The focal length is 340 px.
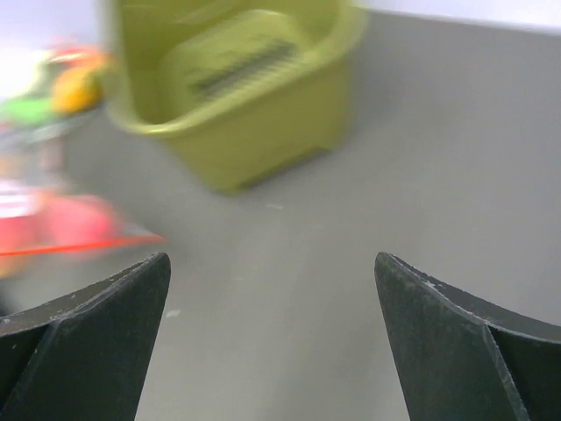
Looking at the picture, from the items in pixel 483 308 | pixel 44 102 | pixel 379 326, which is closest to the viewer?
pixel 483 308

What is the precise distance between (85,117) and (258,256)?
1.558 ft

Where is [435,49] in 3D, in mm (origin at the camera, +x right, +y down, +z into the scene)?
(236, -250, 518)

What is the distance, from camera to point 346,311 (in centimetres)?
37.4

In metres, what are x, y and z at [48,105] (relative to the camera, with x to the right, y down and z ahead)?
(-0.436, -0.202, 0.638)

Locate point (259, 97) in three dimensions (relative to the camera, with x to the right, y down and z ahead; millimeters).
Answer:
(-19, -110, 326)

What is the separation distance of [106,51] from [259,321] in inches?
22.39

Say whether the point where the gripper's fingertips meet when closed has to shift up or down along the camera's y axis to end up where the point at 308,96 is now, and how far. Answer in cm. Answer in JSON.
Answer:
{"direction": "up", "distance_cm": 14.0}

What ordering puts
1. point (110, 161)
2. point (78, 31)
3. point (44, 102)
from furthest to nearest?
1. point (78, 31)
2. point (44, 102)
3. point (110, 161)

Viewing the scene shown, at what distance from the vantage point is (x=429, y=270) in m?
0.372

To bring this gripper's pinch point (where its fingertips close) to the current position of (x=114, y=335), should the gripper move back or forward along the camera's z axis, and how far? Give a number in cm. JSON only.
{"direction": "back", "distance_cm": 5.2}

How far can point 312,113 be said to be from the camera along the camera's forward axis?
1.229 ft

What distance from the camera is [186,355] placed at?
0.397 metres

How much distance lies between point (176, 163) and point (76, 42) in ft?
1.603

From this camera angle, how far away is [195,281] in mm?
437

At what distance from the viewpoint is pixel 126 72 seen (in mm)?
411

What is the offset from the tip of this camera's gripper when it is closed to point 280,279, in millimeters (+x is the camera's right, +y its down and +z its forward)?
(4, 58, 261)

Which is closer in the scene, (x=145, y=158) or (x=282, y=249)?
(x=282, y=249)

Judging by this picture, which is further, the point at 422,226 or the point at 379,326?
the point at 422,226

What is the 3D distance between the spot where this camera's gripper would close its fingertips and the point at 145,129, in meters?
0.254

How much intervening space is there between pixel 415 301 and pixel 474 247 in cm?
31.3

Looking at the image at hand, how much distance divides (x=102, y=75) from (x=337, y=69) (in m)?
0.506

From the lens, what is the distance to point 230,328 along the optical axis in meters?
0.398

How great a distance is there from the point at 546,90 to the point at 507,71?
0.182ft

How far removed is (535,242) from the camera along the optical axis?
1.173 ft

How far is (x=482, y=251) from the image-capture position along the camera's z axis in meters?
0.367

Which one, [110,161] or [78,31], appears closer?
[110,161]
